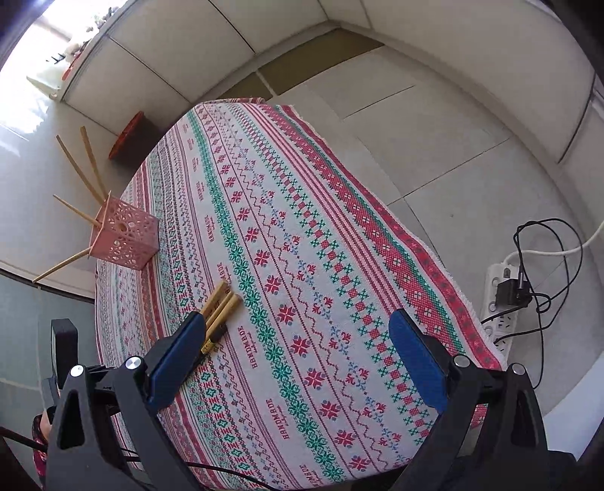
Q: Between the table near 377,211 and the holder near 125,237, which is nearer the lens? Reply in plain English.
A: The table is closer to the camera.
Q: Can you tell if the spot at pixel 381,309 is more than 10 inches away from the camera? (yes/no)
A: no
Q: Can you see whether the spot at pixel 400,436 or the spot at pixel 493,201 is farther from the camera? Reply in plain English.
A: The spot at pixel 493,201, it's more distant.
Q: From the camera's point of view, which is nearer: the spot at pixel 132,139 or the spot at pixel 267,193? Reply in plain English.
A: I'd say the spot at pixel 267,193.
